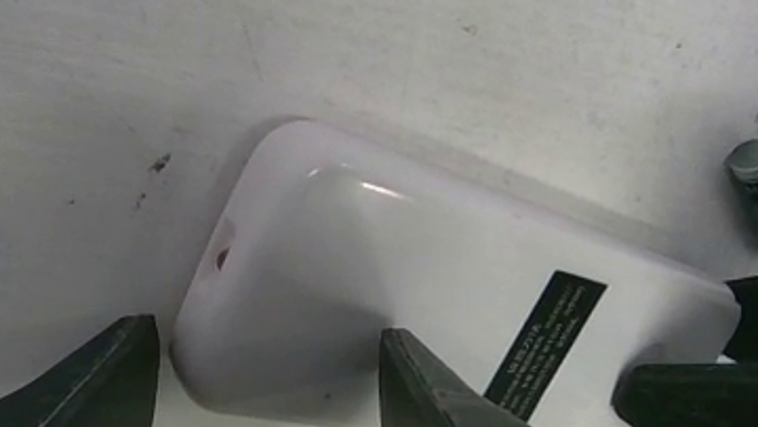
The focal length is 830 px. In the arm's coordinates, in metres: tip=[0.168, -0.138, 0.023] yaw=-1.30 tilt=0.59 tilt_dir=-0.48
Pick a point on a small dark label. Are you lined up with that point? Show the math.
Small dark label: pixel (565, 306)
Where the gripper would land: (264, 342)
Gap right in the picture ≈ 0.063 m
Gap up in the picture ≈ -0.004 m
Picture right, in the arm's axes = (cos(yaw), sin(yaw)) = (cos(-1.30), sin(-1.30)) = (0.267, -0.964)
Picture up, in the arm's axes = (-sin(yaw), cos(yaw)) = (0.964, 0.267)
Move = gap right · picture right + gap up · picture up = 0.063 · (0.267, -0.964) + (-0.004) · (0.964, 0.267) = (0.013, -0.062) m
Target = tip + move = (0.168, -0.138) + (0.013, -0.062) = (0.181, -0.200) m
Length of the move = √(0.013² + (-0.062)²) = 0.063 m
Lined up (within 0.02 m)? 0.063 ≥ 0.02, so no
